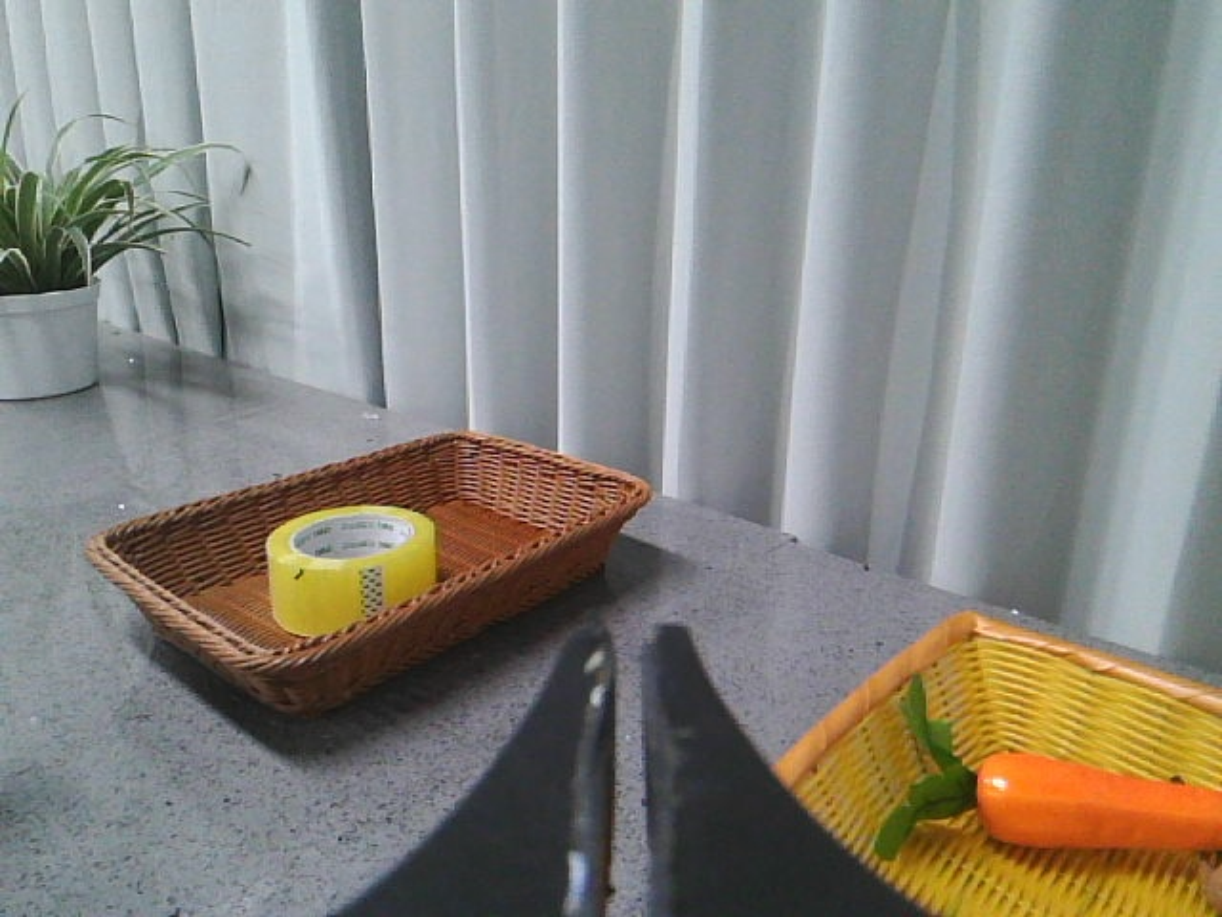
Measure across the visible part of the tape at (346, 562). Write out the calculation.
True span ≈ 10.5 cm
Edge pixels: (270, 579), (434, 556)
Apparent span = √((434 − 270)² + (579 − 556)²) = 166 px
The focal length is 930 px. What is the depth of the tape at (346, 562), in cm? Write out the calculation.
Distance from the camera = focal length × true span ÷ apparent span = 930 × 10.5 ÷ 166 = 58.8 cm
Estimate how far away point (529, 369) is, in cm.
96.5
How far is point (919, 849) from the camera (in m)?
0.438
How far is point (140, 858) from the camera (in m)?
0.437
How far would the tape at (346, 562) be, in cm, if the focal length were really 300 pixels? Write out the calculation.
Distance from the camera = focal length × true span ÷ apparent span = 300 × 10.5 ÷ 166 = 19.0 cm
